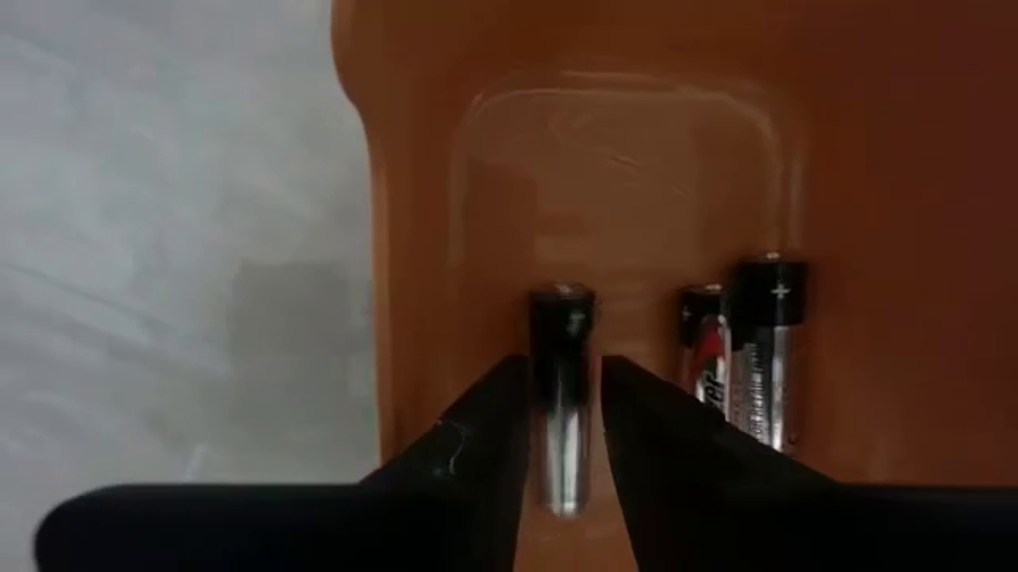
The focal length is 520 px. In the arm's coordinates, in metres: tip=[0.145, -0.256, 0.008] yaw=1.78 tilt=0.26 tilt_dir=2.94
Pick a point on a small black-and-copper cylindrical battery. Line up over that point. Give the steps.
Small black-and-copper cylindrical battery: at (563, 301)
Spot straight below the gripper: (562, 376)
Offset right in the picture ≈ -0.001 m
Offset up in the picture ≈ 0.016 m
Picture right, in the arm's axes = (cos(yaw), sin(yaw)) = (cos(1.78), sin(1.78)) = (-0.208, 0.978)
Picture up, in the arm's axes = (-sin(yaw), cos(yaw)) = (-0.978, -0.208)
Move = offset right × picture right + offset up × picture up = -0.001 × (-0.208, 0.978) + 0.016 × (-0.978, -0.208) = (-0.015, -0.004) m
Goal = tip + move = (0.145, -0.256) + (-0.015, -0.004) = (0.130, -0.260) m
Distance to move = √((-0.015)² + (-0.004)²) = 0.016 m
Lined up to begin with (within 0.02 m)? 0.016 < 0.02, so yes
